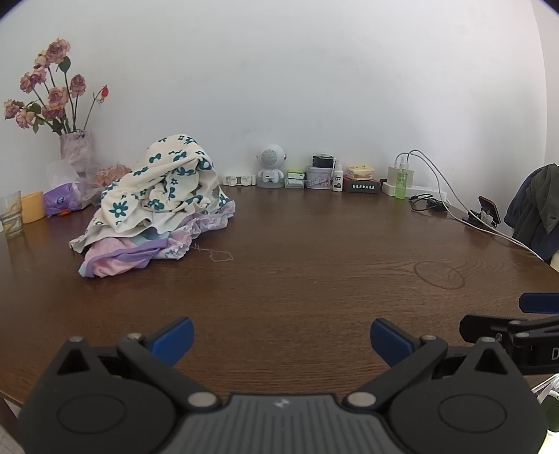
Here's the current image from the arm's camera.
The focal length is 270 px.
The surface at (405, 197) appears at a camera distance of 29.5 inches.
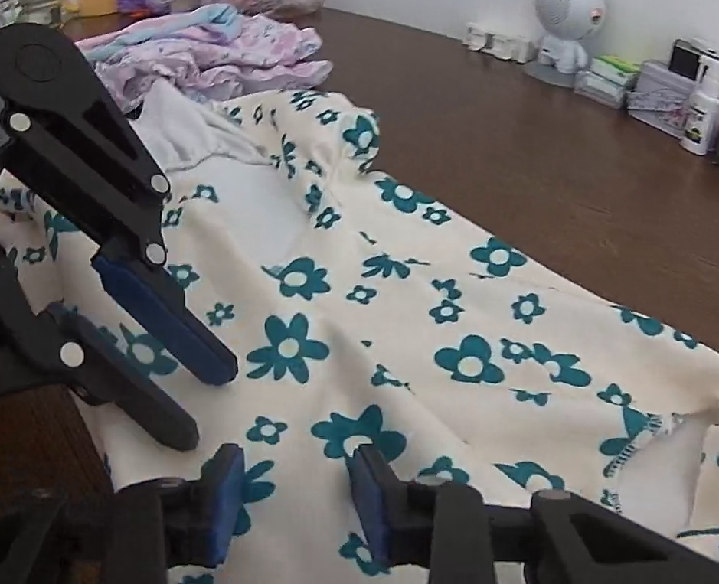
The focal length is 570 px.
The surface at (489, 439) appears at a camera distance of 7.5 inches.
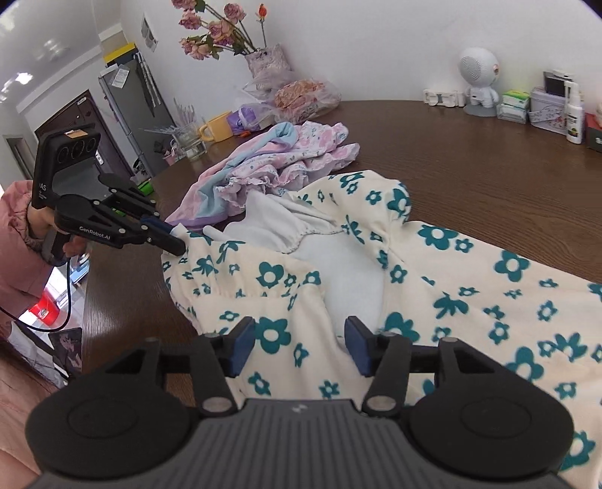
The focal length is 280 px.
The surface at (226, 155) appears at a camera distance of 25.9 inches.
